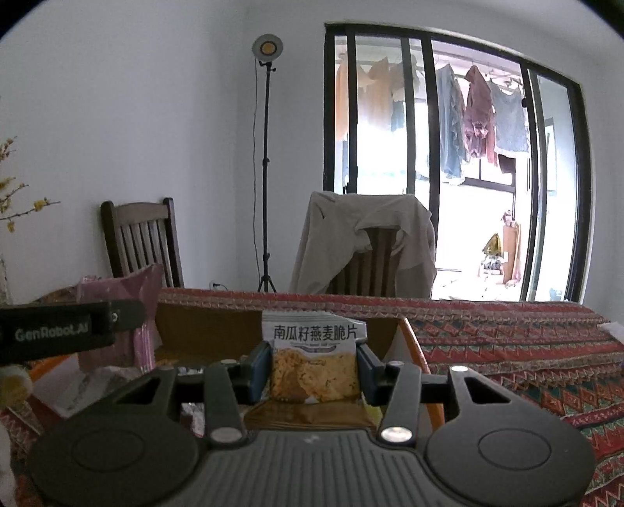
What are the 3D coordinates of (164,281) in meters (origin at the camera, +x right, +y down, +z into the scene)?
(-0.590, 0.000, 1.050)

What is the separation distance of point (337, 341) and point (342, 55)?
2287mm

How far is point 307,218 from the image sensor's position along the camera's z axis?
114.5 cm

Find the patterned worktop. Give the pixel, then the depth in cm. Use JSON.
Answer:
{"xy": [507, 351], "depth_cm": 35.0}

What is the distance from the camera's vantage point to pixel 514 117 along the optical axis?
81.98 inches

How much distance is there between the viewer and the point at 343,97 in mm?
1735

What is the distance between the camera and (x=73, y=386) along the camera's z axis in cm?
15.8

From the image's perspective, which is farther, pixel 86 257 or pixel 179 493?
pixel 86 257

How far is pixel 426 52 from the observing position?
1.495m

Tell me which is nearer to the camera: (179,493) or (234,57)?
(179,493)

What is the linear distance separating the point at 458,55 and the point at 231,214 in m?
2.518

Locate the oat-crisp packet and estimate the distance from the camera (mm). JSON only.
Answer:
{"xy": [314, 363], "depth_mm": 124}

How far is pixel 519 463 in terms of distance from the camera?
0.124 ft

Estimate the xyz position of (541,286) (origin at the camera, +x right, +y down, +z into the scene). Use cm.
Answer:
(194.7, 3.9, 191.2)

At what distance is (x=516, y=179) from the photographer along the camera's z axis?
9.624ft

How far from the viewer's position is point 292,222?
6.051ft

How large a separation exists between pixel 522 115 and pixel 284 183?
2.608 m

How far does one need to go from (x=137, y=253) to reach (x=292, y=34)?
185.1 centimetres

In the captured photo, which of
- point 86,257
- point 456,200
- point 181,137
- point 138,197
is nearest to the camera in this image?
point 86,257
